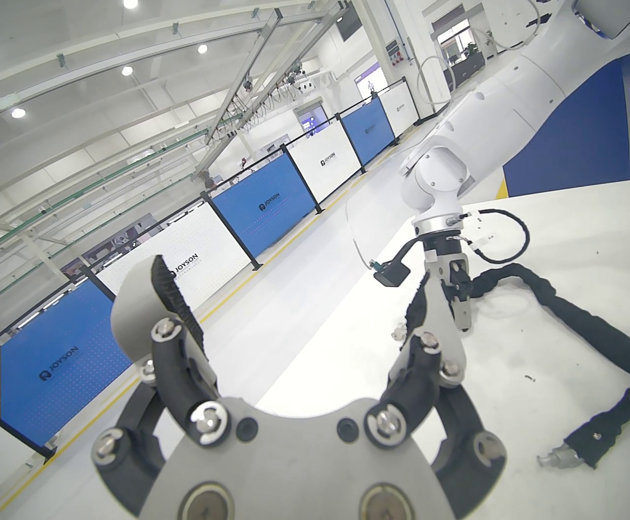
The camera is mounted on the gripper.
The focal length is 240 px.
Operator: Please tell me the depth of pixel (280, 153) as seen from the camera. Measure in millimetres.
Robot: ~3505 mm
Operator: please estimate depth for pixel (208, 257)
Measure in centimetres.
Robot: ~282.7 cm
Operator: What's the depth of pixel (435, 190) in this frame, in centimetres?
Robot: ~35.5 cm
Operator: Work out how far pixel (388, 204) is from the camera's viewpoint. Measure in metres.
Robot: ~2.729 m
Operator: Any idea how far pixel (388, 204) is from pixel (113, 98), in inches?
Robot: ~211.7 in
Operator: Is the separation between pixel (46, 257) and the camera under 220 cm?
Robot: no
